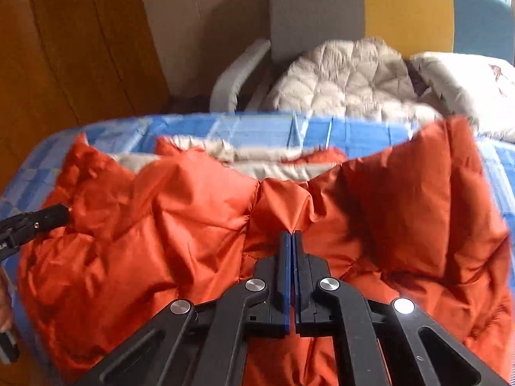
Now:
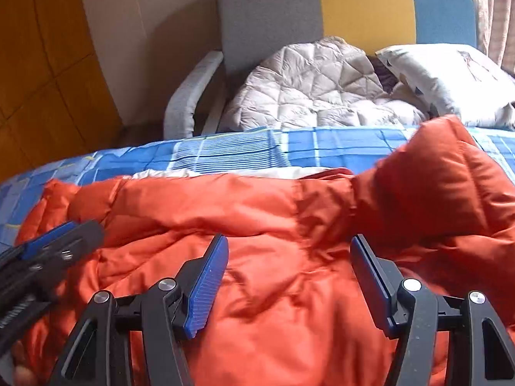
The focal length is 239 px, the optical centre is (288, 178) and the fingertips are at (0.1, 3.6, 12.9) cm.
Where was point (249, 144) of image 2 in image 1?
[274, 126]
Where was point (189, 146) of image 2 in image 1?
[226, 122]
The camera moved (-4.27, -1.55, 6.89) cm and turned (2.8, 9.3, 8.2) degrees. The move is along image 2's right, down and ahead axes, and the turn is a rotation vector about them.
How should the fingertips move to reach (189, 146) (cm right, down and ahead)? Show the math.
Match in image 1: (226, 122)
Lens distortion: too large to triangulate
Depth ≈ 32.8 cm
Right of the camera ≈ -14.5 cm
Down from the camera ≈ -4.7 cm
From the fingertips = (right, down, depth) - fingertips = (-14.5, -4.7, 32.8) - (0.1, 3.6, 12.9) = (-14.6, -8.3, 19.9) cm
Between the fingers? no
